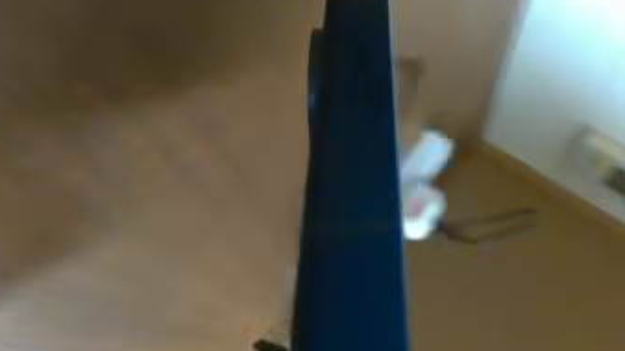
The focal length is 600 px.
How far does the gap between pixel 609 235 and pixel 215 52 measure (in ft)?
2.913

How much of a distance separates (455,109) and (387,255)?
618 mm

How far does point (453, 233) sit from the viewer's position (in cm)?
99.0

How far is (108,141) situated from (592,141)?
74.7cm

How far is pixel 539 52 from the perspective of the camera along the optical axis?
2.367 ft

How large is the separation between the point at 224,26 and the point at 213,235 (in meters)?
0.136

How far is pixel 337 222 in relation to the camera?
8.9 centimetres

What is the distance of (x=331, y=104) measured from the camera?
106 mm

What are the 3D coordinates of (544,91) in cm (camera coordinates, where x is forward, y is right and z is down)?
(78.3, 31.2, -11.3)

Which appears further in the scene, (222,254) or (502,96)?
(502,96)

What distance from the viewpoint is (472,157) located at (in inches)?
40.60

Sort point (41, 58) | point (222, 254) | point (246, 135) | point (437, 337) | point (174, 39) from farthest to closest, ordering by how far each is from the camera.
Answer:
point (437, 337), point (222, 254), point (246, 135), point (174, 39), point (41, 58)

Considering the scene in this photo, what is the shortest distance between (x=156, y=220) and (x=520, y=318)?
2.563 ft

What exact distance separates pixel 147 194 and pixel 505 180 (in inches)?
33.50

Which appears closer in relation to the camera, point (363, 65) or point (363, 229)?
point (363, 229)

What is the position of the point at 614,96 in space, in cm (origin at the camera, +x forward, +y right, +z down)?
(68.7, 36.0, -9.4)

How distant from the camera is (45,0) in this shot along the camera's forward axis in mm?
164

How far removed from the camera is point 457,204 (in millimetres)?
1008

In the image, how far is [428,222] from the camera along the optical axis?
0.589 meters

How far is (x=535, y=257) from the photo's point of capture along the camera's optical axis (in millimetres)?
950

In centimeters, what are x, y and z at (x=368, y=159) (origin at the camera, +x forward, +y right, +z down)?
(9.7, 0.9, -0.3)

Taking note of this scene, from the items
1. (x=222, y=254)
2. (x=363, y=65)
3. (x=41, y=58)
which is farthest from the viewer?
(x=222, y=254)

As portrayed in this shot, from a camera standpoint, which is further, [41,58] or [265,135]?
[265,135]
